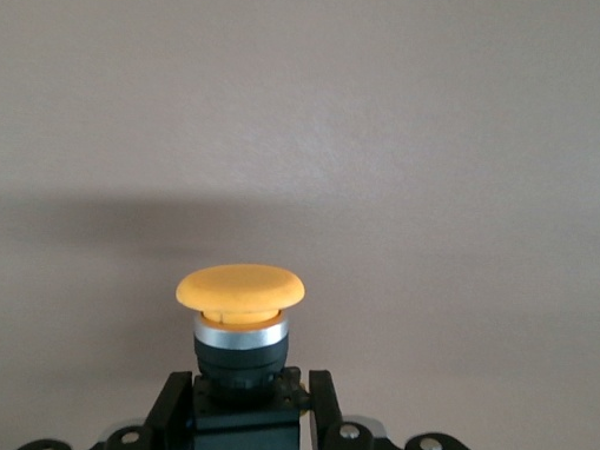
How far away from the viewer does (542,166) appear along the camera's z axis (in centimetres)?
29.9

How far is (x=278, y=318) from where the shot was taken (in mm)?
142

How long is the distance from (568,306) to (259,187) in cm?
22.1

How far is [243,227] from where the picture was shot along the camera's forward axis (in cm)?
27.7

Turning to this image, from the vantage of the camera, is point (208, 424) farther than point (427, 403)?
No

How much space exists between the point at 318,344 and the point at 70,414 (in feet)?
0.53

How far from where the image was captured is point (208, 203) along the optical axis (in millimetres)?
273

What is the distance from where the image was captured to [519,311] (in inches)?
12.07

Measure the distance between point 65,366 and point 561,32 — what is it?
372 millimetres

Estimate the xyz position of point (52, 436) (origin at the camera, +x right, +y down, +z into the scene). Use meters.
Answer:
(-0.154, 0.132, 0.273)

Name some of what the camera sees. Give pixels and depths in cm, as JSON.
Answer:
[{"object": "button", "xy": [242, 332], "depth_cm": 13.4}]

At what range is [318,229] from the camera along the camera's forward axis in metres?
0.28

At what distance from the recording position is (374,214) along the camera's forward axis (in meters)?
0.29

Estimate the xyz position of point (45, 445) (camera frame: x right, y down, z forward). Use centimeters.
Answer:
(-6.1, 5.3, 10.6)

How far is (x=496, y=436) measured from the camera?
1.027 feet

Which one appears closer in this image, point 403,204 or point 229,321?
point 229,321

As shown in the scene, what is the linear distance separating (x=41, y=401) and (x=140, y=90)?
0.651 feet

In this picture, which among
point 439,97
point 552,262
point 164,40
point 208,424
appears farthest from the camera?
point 552,262
